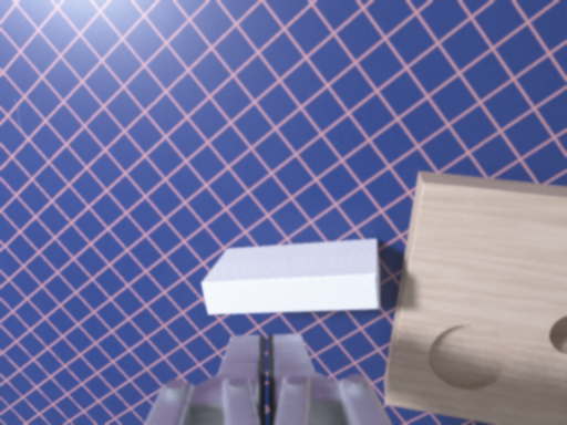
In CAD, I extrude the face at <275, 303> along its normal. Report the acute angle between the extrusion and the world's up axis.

0 degrees

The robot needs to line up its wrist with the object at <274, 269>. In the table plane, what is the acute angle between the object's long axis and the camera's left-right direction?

8 degrees

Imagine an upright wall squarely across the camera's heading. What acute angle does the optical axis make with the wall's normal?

69 degrees

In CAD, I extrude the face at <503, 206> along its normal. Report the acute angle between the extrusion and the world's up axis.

0 degrees

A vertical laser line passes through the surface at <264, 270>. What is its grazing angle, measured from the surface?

0 degrees

